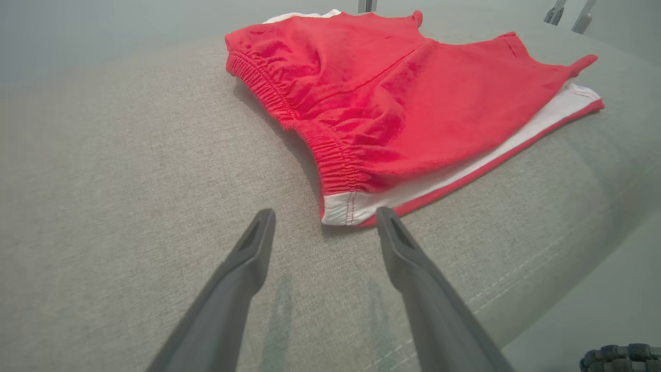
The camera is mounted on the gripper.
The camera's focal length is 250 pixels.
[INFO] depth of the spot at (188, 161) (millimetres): 167
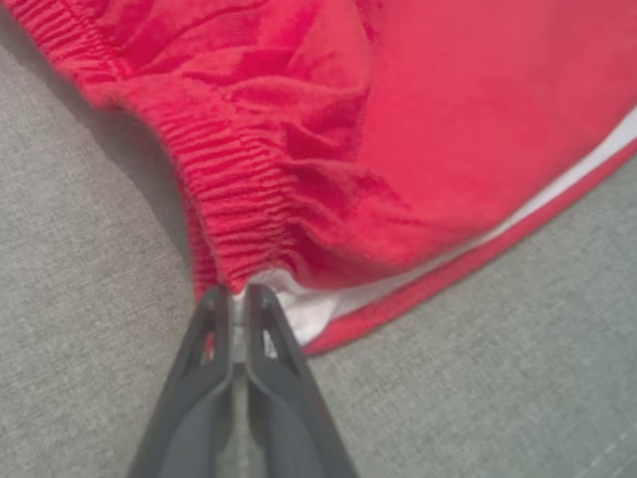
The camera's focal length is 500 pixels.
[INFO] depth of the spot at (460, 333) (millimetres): 133
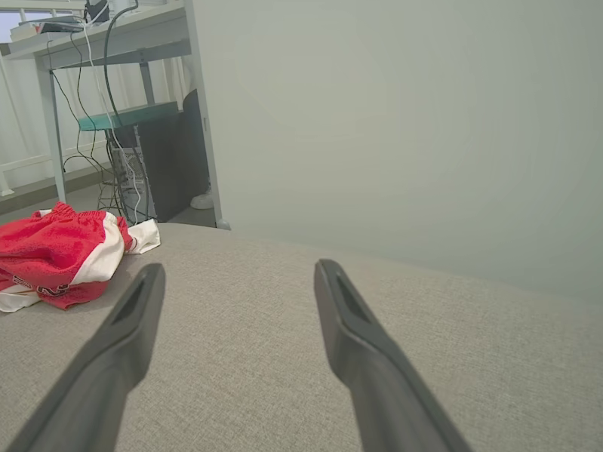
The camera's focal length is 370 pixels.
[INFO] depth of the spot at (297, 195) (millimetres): 803
